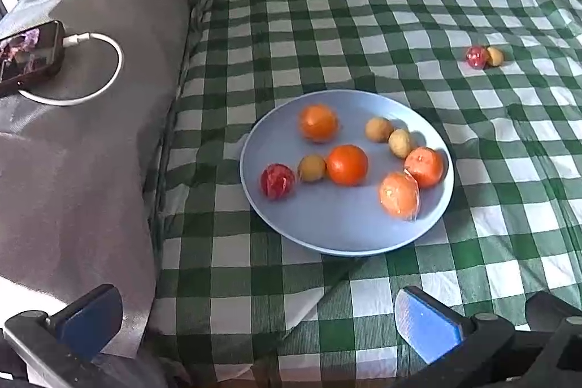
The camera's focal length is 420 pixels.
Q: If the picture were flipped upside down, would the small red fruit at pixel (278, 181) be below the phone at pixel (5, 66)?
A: No.
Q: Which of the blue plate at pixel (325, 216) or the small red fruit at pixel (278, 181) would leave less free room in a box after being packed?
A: The blue plate.
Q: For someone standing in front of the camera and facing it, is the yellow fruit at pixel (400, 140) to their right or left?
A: Left.
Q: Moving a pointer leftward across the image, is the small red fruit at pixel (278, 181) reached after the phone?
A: No.
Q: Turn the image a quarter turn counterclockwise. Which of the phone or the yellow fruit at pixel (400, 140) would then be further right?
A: The yellow fruit.
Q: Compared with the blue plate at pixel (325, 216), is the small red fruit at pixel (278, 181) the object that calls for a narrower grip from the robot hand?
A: Yes.
